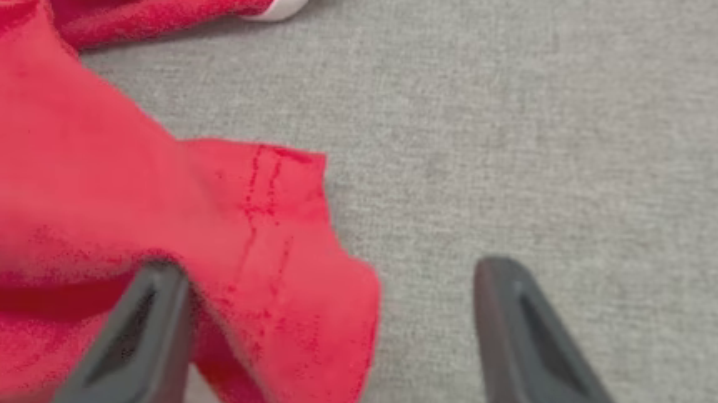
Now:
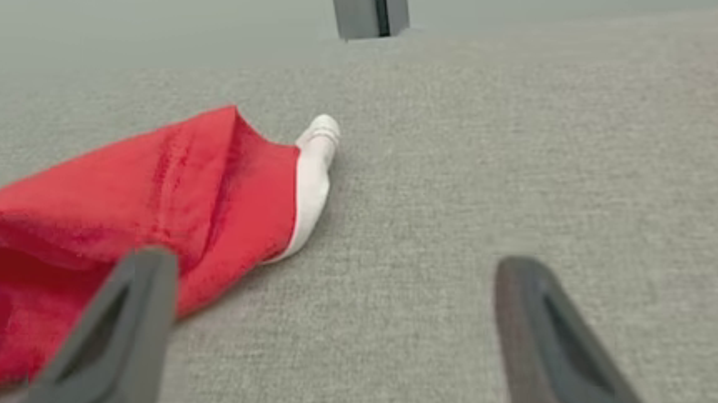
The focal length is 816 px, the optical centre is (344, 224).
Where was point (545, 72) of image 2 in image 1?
out of view
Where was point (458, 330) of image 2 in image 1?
[364, 61]
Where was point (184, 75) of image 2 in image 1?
out of view
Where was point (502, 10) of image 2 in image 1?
out of view
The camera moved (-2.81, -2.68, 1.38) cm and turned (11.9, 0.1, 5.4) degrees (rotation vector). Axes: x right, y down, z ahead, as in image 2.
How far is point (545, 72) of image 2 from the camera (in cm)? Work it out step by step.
In image 1: out of view, so can't triangulate
Estimated depth ≈ 35.4 cm
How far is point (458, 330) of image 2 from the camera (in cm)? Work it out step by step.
In image 1: (364, 61)
Lens distortion: small
Without the rotation = (364, 61) rotated by (-11.9, -0.1, -5.4) degrees = (355, 231)
Shift in x = 355 − 458 = -103 px
Pixels from centre = 355 − 344 = 11 px
Depth = (focal length × move right − pixels from centre × move ahead) ÷ shift = (816 × (-2.81) − 11 × 1.38) ÷ (-103) = (-2292.96 − 15.18) ÷ (-103) = -2308.14 ÷ (-103) = 22.4 cm
